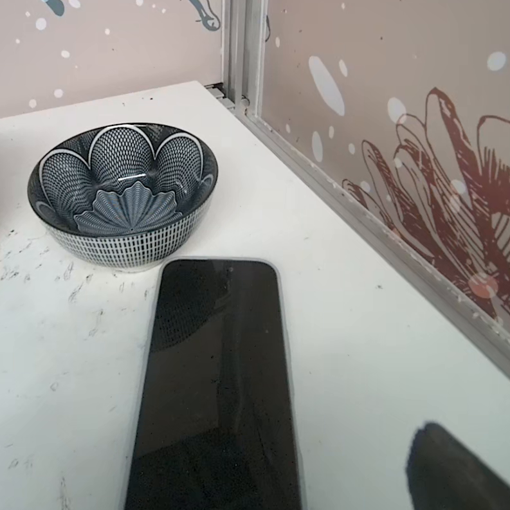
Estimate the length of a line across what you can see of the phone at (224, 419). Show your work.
Real size ≈ 7.0 cm
Endpoints: (137, 419), (292, 419)
Size in pixels = 292 - 137 = 155 px
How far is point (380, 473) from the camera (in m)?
0.188
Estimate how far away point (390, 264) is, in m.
0.282
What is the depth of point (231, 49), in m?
0.518
